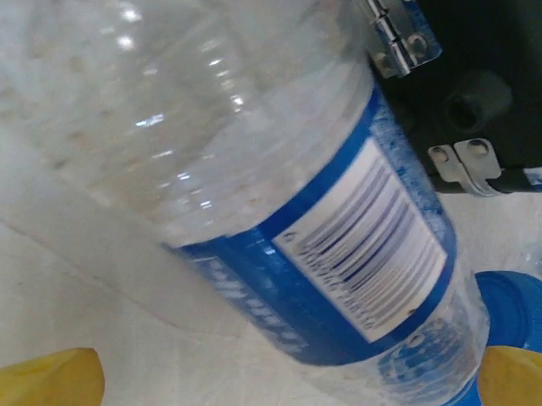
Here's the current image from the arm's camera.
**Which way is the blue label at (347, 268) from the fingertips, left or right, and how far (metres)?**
Right: 0.011 metres

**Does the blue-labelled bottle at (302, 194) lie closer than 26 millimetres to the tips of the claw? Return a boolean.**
False

